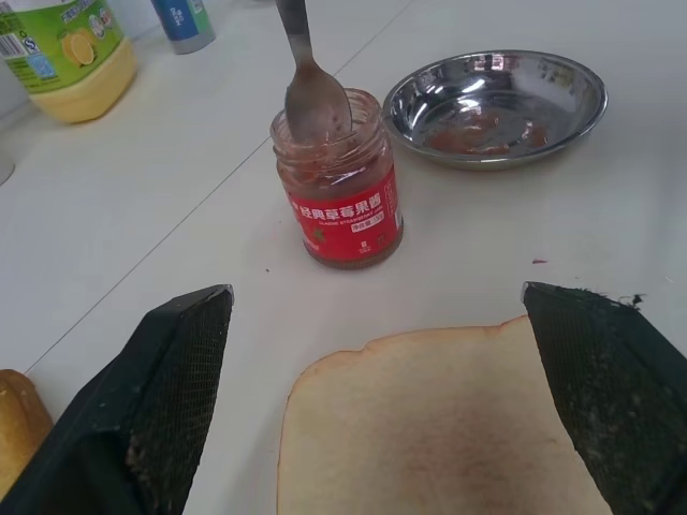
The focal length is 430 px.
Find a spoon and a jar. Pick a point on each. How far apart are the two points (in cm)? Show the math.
Spoon: pixel (316, 104), depth ~ 17.9 cm
Jar: pixel (339, 182), depth ~ 18.7 cm
Gap in the image plane ~ 3.3 cm
Depth gap = 18.7 - 17.9 = 0.8 cm
Total distance = sqrt(gap in the image plane**2 + depth gap**2) = sqrt(3.3**2 + 0.8**2) = 3.4 cm
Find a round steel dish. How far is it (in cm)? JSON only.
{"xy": [497, 109], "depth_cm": 30.2}
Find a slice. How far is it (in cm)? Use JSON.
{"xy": [425, 423], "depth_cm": 15.5}
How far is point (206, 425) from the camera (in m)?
0.083
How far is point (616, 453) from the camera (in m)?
0.068
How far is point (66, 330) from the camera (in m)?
0.242
